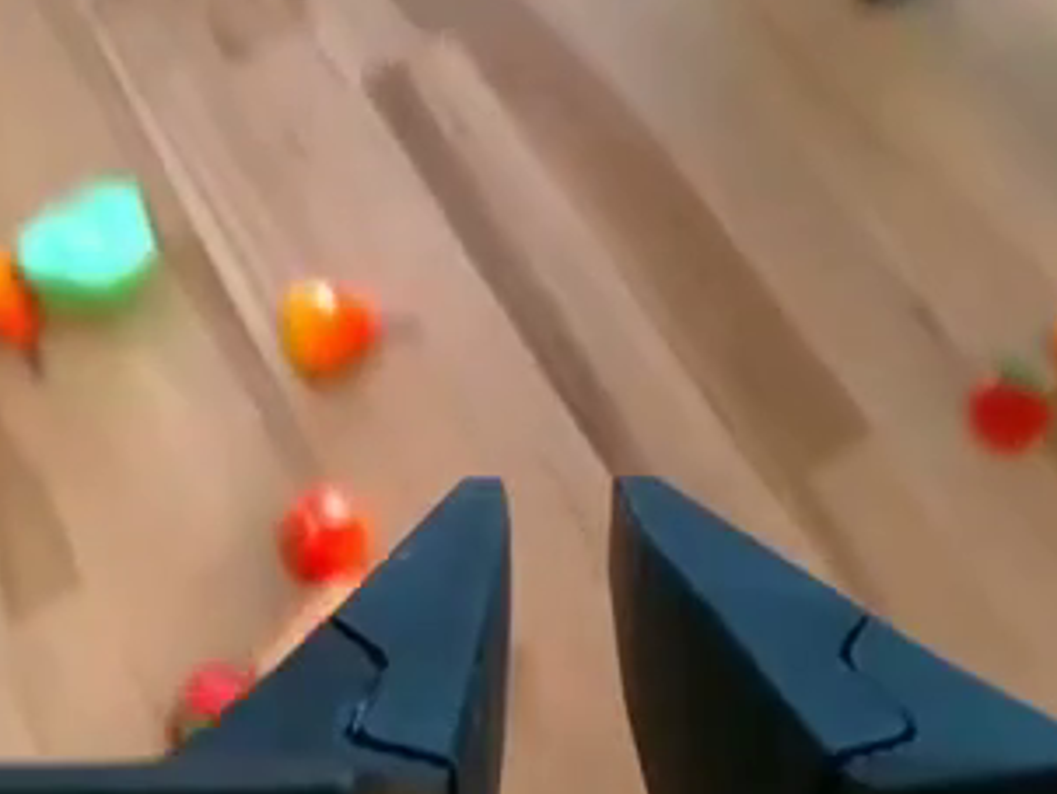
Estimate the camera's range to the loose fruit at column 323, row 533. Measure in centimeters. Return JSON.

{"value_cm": 37.9}

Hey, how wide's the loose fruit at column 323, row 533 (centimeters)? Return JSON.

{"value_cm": 3.1}

